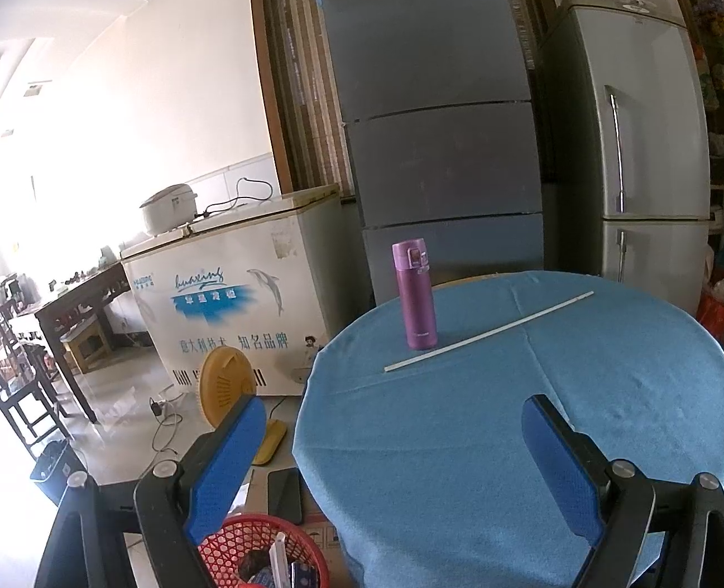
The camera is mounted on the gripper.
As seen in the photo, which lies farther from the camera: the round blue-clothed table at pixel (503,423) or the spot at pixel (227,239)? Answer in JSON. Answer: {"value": "spot at pixel (227,239)"}
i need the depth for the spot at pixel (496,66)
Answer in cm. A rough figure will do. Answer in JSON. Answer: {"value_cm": 74}
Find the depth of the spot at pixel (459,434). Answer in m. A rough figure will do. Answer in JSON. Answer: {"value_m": 0.44}
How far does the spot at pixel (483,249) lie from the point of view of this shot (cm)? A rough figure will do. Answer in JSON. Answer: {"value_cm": 98}
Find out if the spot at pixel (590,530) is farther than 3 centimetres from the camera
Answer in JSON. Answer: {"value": true}
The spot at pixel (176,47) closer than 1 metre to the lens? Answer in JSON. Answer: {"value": false}
